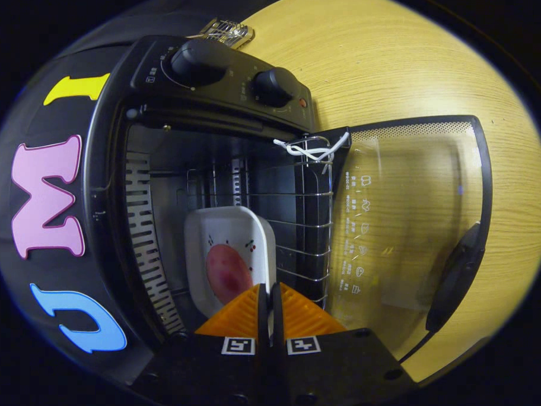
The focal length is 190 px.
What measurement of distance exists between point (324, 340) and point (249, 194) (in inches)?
7.87

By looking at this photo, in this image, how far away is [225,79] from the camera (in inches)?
3.83

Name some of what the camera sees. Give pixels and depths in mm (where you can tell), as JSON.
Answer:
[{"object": "oven", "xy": [220, 98], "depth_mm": 97}, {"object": "dish", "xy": [228, 235], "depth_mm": 192}, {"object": "door", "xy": [410, 224], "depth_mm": 138}, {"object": "food", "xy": [226, 273], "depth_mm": 190}, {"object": "table", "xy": [391, 63]}]

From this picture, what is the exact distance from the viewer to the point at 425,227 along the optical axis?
0.419 ft

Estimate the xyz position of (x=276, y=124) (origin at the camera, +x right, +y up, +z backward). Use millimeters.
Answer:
(5, 69, -138)

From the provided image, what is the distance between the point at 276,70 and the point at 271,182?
0.431 feet

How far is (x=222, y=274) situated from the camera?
195 millimetres

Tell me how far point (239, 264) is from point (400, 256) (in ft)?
0.505

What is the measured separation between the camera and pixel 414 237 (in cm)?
13.5

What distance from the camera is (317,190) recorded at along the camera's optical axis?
14.8 cm

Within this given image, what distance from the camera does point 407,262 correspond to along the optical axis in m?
0.138

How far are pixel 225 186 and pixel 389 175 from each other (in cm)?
20.6

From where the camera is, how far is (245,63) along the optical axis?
0.349 feet

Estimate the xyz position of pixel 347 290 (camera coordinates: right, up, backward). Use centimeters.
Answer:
(8.5, -10.9, -18.1)

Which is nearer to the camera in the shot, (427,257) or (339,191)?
(427,257)

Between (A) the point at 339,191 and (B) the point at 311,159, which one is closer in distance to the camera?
(B) the point at 311,159

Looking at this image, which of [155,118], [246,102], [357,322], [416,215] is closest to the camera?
[155,118]

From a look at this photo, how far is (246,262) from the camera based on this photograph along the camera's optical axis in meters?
0.172
